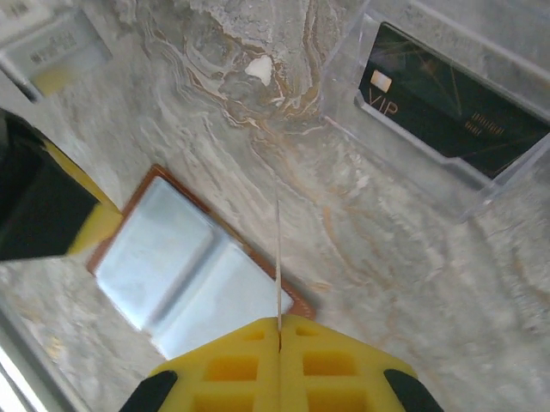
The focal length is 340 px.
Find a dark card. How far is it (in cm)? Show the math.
Location: (462, 119)
Edge pixels: (369, 59), (520, 155)
Span in the image = sqrt((520 - 369)**2 + (155 - 59)**2) = 179 px
True span ~ 8.4 cm
Depth = focal length * true span / span in the image = 340 * 8.4 / 179 = 16.0 cm
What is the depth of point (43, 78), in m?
0.145
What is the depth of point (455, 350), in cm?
18.4
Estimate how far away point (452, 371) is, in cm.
18.5
